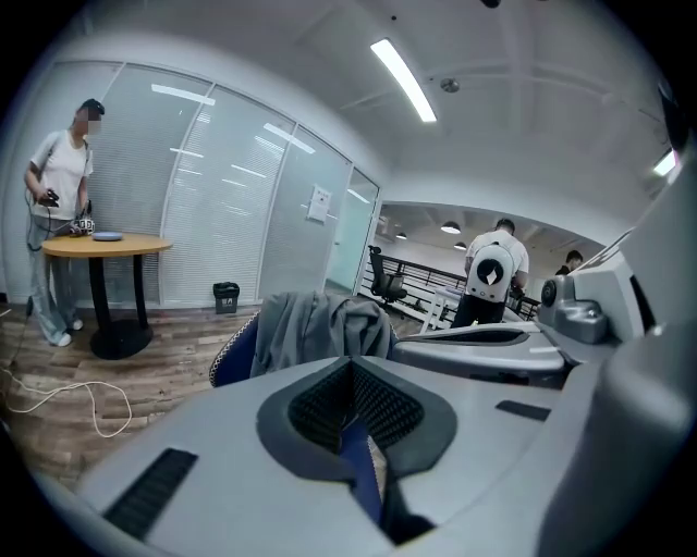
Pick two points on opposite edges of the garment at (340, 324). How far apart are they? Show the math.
Physical size ≈ 28.8 cm
Opposite edges: (257, 336), (389, 318)
Apparent size = √((389 − 257)² + (336 − 318)²) = 133 px
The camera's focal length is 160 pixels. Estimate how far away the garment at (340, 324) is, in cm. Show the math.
Depth = focal length × physical size / apparent size = 160 × 28.8 / 133 = 34.6 cm
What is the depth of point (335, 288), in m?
3.549
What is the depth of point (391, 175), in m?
3.090
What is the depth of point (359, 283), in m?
3.462
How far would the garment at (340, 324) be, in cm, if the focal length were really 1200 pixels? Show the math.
Depth = focal length × physical size / apparent size = 1200 × 28.8 / 133 = 259.8 cm
